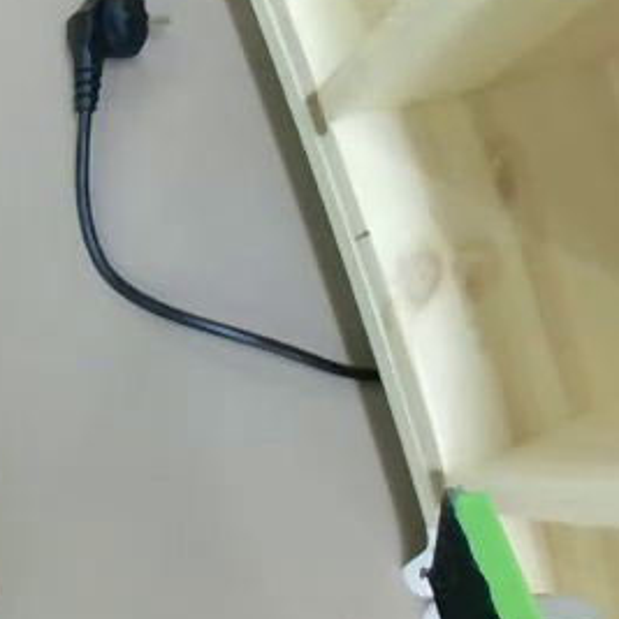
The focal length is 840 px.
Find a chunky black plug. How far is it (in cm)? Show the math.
Location: (107, 28)
Edge pixels: (70, 51), (140, 51)
Apparent size = 140 − 70 = 70 px
Real size ≈ 3.6 cm
Depth = focal length × real size ÷ apparent size = 840 × 3.6 ÷ 70 = 43.2 cm
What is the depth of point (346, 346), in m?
0.431
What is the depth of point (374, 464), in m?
0.423
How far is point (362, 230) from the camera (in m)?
0.374
